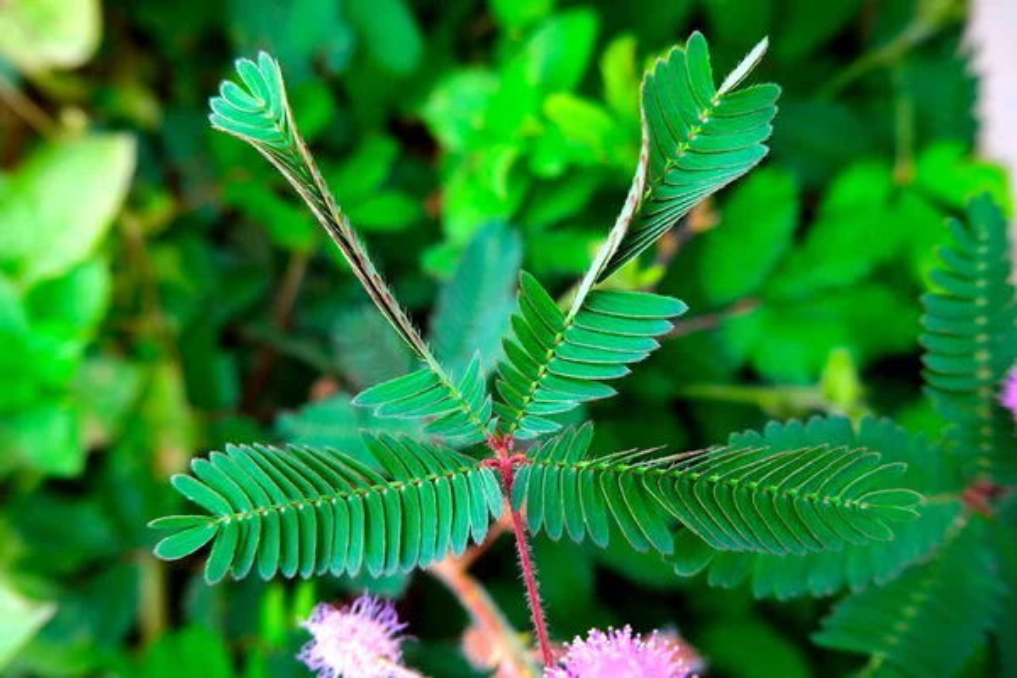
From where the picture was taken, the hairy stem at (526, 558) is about 179mm away.
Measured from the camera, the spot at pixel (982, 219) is 217mm away.
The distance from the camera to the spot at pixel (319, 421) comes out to 260mm.
